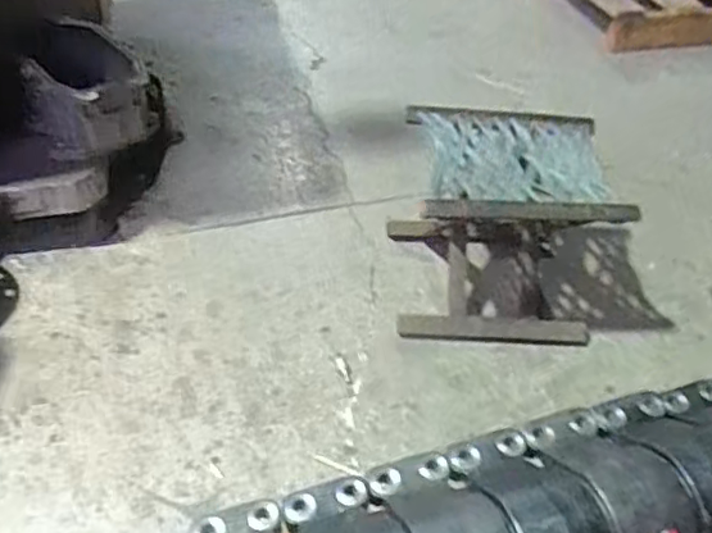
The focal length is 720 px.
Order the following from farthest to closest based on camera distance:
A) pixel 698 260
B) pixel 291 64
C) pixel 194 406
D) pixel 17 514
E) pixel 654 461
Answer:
pixel 291 64, pixel 698 260, pixel 194 406, pixel 17 514, pixel 654 461

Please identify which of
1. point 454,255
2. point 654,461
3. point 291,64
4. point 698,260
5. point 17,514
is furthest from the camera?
point 291,64

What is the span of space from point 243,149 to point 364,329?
0.496m

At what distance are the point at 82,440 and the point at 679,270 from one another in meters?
0.919

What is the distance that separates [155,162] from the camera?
121.9 centimetres

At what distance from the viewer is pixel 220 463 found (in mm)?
879

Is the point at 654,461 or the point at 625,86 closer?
the point at 654,461

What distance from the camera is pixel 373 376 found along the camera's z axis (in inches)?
38.78

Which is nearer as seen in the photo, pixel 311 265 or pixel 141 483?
pixel 141 483

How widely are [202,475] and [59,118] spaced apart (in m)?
0.612

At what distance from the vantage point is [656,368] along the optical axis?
1011mm

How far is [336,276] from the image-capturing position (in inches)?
44.16

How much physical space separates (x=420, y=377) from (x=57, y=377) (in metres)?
0.490

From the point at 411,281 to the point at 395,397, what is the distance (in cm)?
22.2

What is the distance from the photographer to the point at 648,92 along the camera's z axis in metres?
1.583

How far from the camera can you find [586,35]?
5.357 feet

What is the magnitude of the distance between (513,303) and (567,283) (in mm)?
103

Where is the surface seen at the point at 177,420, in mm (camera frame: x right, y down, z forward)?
(-231, 200, 930)

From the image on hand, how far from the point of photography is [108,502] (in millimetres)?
835

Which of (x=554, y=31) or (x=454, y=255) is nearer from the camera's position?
(x=454, y=255)

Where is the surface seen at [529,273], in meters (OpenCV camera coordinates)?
(0.260, 0.011, 1.081)

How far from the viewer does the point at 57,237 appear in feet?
3.860

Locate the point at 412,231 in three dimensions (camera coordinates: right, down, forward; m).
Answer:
(0.092, -0.058, 1.178)
